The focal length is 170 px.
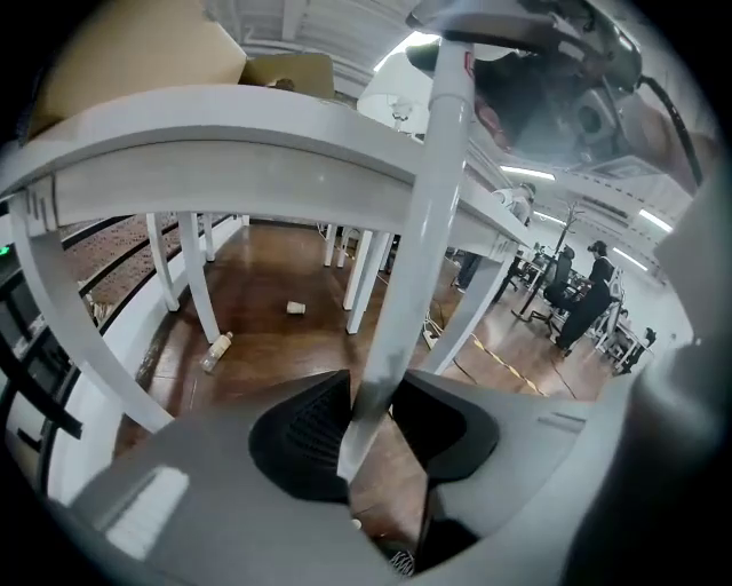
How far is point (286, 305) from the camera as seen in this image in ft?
3.478

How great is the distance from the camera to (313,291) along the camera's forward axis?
1.282 metres

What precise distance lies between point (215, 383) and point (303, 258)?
1.448 meters

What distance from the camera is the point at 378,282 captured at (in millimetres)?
1712

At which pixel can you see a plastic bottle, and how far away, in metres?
(215,353), 0.582 metres

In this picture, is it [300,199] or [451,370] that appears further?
[451,370]

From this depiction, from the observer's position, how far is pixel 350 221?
0.134 meters

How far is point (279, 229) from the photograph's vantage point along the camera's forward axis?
8.170ft

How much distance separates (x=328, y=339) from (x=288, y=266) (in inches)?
36.98

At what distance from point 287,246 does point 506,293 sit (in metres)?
3.875

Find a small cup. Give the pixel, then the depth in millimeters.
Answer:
(296,306), 996 millimeters

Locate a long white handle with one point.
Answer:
[400,286]

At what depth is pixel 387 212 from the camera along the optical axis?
14.1 centimetres

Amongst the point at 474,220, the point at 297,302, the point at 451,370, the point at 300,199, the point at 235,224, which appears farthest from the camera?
the point at 235,224

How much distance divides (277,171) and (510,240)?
1.278 ft

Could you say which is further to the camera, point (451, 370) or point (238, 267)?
point (238, 267)

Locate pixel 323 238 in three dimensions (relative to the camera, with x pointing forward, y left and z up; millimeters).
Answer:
(2568, 668, 771)

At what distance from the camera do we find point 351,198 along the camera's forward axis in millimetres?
123

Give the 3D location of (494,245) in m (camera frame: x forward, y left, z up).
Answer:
(0.252, -0.220, 0.074)

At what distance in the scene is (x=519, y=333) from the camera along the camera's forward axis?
61.27 inches
